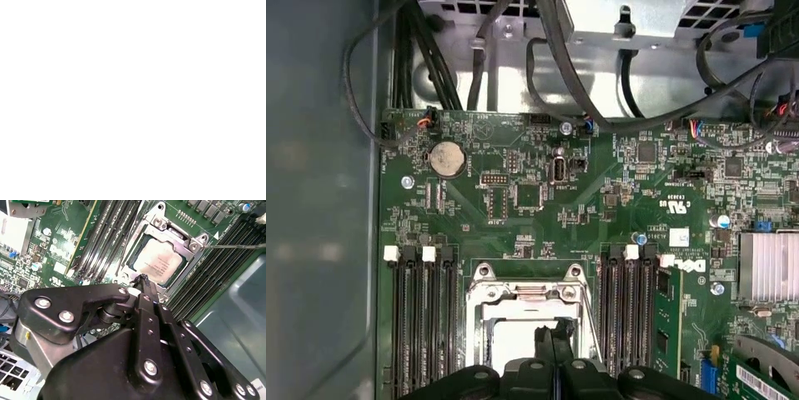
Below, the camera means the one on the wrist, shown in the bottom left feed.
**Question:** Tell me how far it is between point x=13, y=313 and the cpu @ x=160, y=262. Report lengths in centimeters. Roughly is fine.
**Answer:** 22 centimeters

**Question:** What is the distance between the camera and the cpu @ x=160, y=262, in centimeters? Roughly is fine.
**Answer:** 18 centimeters

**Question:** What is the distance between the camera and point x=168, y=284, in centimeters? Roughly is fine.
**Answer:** 20 centimeters

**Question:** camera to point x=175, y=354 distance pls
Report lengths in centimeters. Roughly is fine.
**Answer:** 9 centimeters

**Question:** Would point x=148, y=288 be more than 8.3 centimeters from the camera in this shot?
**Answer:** yes

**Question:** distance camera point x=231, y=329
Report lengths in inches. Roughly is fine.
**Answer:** 7 inches

